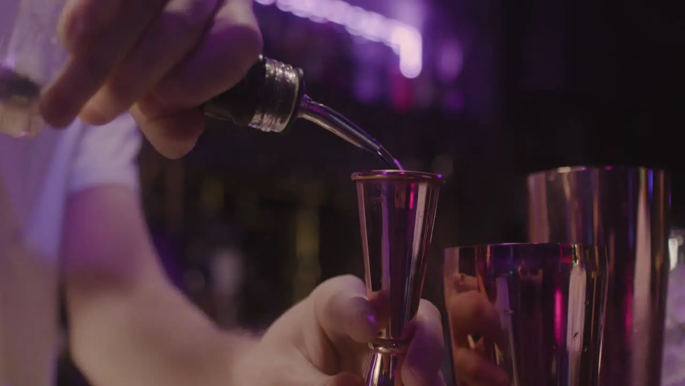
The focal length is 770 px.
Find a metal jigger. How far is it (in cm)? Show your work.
Position in the image: (395, 257)
Edges: (387, 385), (399, 172)
Apparent span = √((399 - 387)² + (385 - 172)²) = 213 px
True span ≈ 9.4 cm
Distance = focal length × true span / apparent span = 770 × 9.4 / 213 = 34.0 cm
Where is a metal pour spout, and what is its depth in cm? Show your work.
Position in the image: (284, 105)
Edges: (227, 90), (401, 165)
Apparent span = √((401 - 227)² + (165 - 90)²) = 189 px
True span ≈ 9.2 cm
Distance = focal length × true span / apparent span = 770 × 9.2 / 189 = 37.5 cm
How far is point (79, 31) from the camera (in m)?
0.339
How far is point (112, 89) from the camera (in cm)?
35.8
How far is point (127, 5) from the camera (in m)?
0.341
